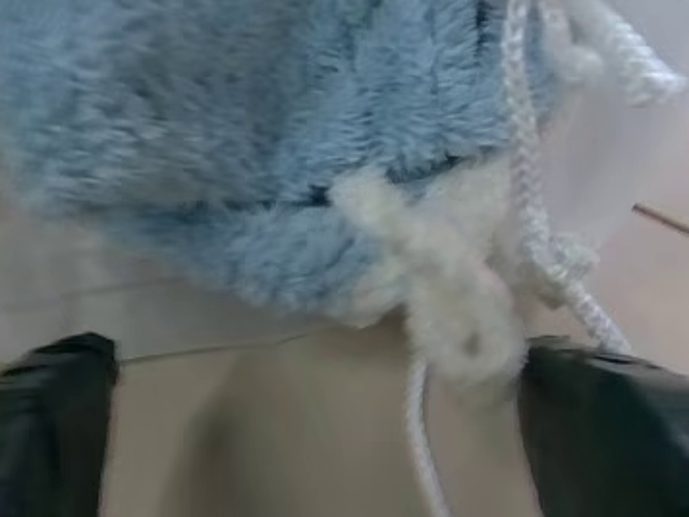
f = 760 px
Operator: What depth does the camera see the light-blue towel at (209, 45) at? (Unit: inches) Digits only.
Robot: 3
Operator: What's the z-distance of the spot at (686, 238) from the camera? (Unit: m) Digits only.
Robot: 0.15
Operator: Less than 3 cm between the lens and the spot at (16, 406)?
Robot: no
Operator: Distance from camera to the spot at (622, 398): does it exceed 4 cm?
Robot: yes
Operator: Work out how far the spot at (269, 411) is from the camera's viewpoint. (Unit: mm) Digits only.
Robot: 124
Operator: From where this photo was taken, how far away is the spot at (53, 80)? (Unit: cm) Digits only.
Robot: 7
